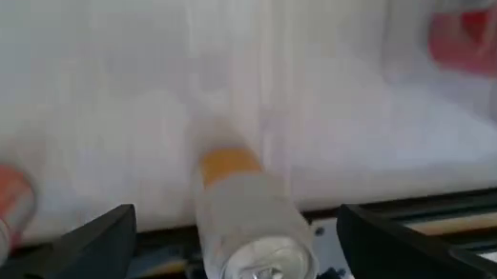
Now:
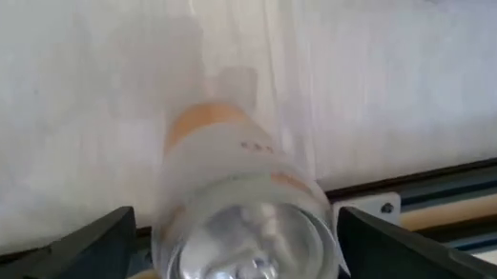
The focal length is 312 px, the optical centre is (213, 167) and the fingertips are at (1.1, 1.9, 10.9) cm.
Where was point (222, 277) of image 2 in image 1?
[249, 276]
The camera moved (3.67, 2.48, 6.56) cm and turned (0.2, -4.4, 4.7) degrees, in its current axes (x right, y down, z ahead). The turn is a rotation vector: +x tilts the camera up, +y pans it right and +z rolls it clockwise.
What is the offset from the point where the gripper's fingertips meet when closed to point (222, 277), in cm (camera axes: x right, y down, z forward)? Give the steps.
Match in image 1: (249, 276)
Lens distortion: small
With the camera's turn undone = (249, 276) rotated by (-0.2, 4.4, -4.7) degrees = (283, 274)
Parallax in x = 283 - 222 = 61 px
Pixels from centre = 283 - 213 = 70 px
Depth = (focal length * move right - pixels from centre * move ahead) / parallax = (312 * 3.67 - 70 * 6.56) / 61 = (1145.04 - 459.2) / 61 = 685.84 / 61 = 11.2 cm
Right of the camera = (x - centre x) * depth / focal length = (222 - 213) * 11.2 / 312 = 0.3 cm
Down from the camera = (y - centre y) * depth / focal length = (277 - 167) * 11.2 / 312 = 3.9 cm
From the fingertips = (right, down, depth) - fingertips = (0.3, 3.9, 11.2) - (1.1, 1.9, 10.9) = (-0.8, 2.0, 0.3) cm
Is that point where the fingertips would close? no
